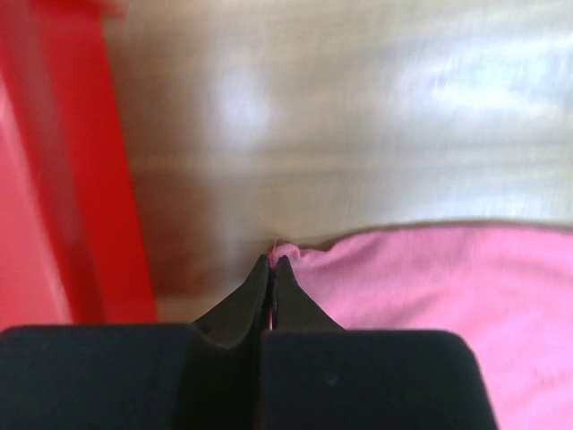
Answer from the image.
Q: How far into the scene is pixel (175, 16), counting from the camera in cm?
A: 12.4 centimetres, roughly.
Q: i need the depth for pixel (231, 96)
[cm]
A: About 13.3 centimetres from the camera.
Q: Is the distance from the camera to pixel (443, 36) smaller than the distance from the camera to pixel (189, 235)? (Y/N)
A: Y
